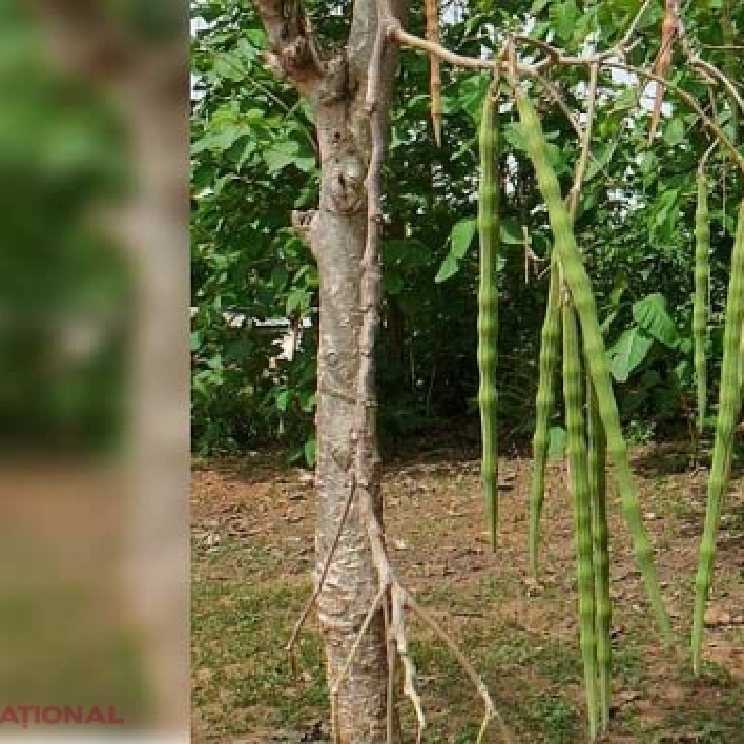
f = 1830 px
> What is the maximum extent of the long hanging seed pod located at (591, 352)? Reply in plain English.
Roughly 1.3 feet at its longest.
